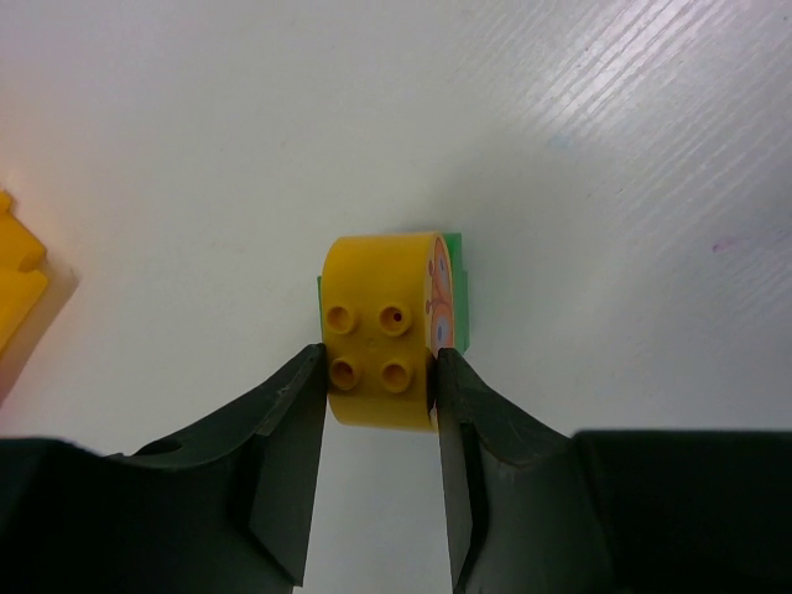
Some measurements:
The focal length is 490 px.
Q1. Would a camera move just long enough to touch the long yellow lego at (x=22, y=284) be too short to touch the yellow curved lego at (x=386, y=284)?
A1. no

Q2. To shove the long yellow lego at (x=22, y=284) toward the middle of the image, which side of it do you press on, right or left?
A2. left

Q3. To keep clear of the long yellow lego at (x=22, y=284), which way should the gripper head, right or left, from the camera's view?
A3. right

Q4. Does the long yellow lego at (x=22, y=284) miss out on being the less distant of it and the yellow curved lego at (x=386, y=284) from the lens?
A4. yes

